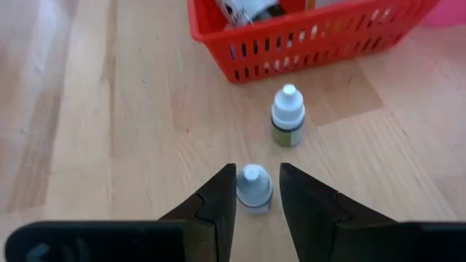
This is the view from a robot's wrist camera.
> how far left right up down to get on the small white-capped bottle at 288,110
(in cm) No need to be exact.
right by 2 and up by 2
> How far must I push the gripper forward so the fingertips line up with the small white-capped bottle at 288,110? (in cm) No need to be exact. Number only.
2
